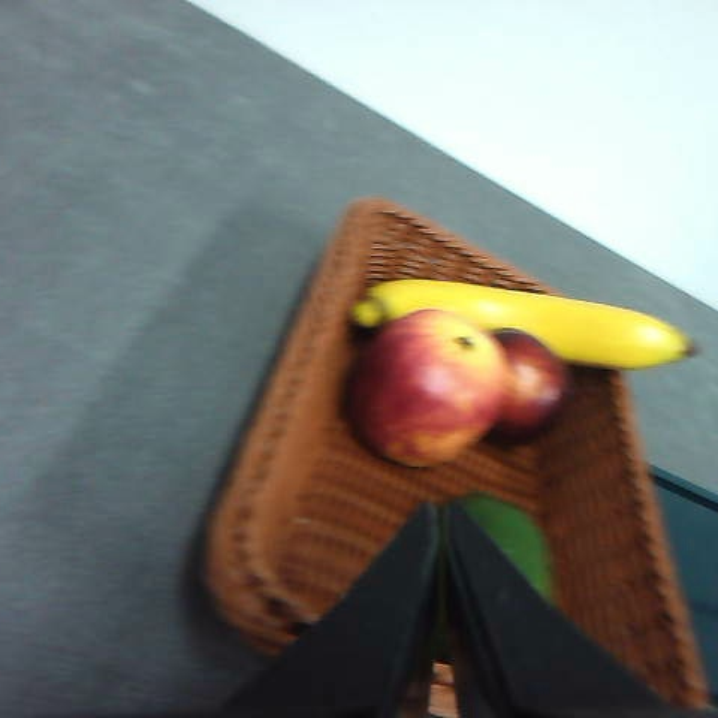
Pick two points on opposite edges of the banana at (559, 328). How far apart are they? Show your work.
Physical size ≈ 19.2 cm
Opposite edges: (365, 296), (694, 351)
Size in pixels = √((694 − 365)² + (351 − 296)²) = 334 px
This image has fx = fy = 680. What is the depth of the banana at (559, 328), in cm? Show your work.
Depth = focal length × physical size / size in pixels = 680 × 19.2 / 334 = 39.1 cm
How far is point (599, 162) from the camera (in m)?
0.694
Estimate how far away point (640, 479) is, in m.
0.349
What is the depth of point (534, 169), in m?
0.702
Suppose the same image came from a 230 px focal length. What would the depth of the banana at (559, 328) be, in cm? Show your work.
Depth = focal length × physical size / size in pixels = 230 × 19.2 / 334 = 13.2 cm
